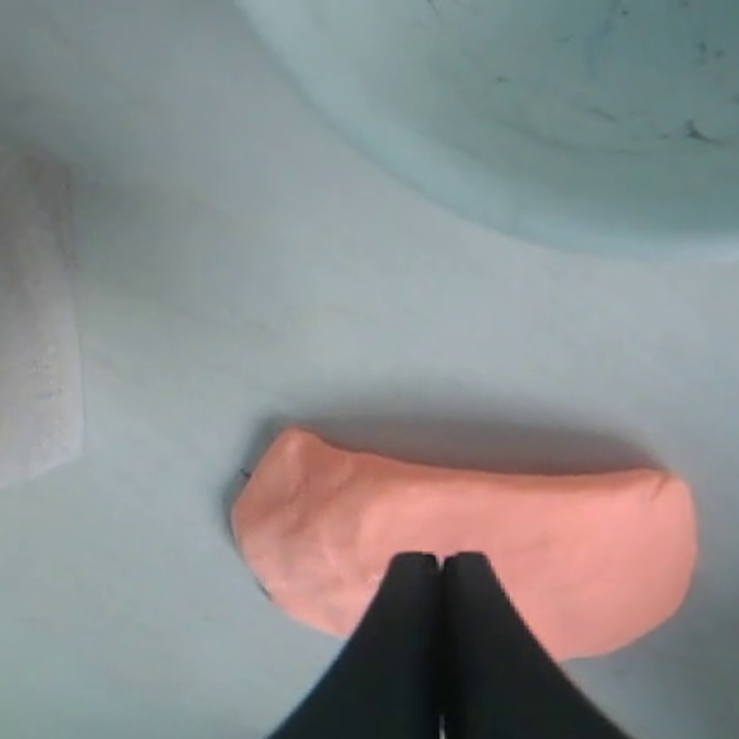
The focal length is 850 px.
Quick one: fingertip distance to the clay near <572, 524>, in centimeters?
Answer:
4.4
